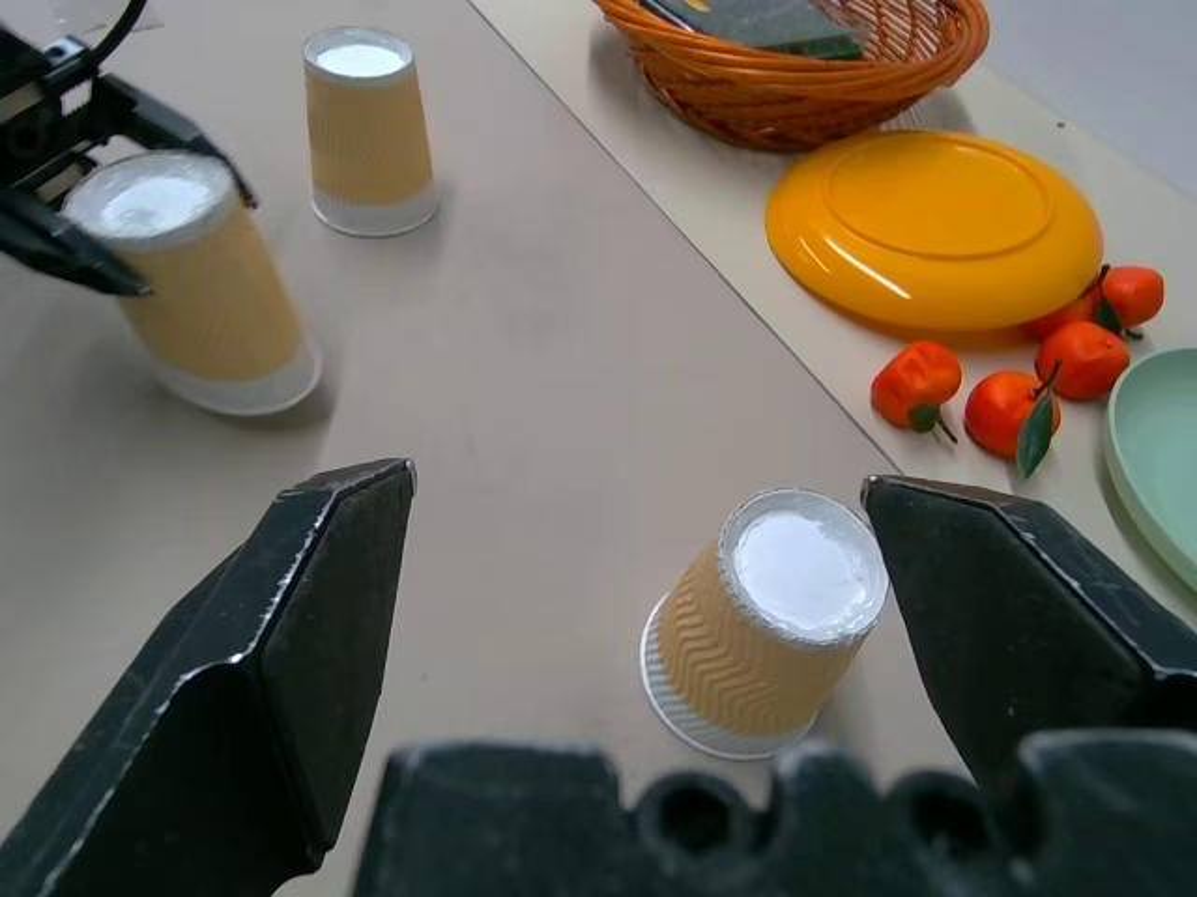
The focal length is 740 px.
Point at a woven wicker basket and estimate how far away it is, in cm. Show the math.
Location: (754, 98)
Opposite edges: (644, 75), (960, 75)
Apparent size = 960 − 644 = 316 px
Physical size ≈ 21.2 cm
Distance from the camera = focal length × physical size / apparent size = 740 × 21.2 / 316 = 49.6 cm
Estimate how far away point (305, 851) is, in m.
0.067
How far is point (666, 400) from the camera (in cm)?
37.0
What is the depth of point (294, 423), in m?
0.332
